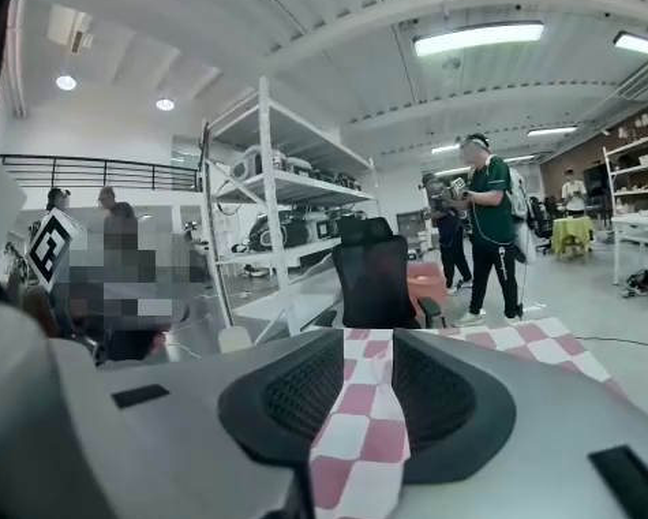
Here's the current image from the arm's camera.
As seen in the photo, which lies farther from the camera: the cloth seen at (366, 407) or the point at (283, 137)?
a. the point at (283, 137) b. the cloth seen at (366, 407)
a
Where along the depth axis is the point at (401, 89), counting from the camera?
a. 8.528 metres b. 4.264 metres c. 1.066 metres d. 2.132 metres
d
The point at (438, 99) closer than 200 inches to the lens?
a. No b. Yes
b
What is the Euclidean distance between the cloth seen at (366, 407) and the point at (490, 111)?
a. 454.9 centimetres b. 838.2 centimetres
a
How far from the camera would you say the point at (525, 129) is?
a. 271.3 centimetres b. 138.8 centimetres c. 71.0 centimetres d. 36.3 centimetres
a
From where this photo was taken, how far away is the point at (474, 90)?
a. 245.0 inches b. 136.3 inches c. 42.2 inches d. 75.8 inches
d
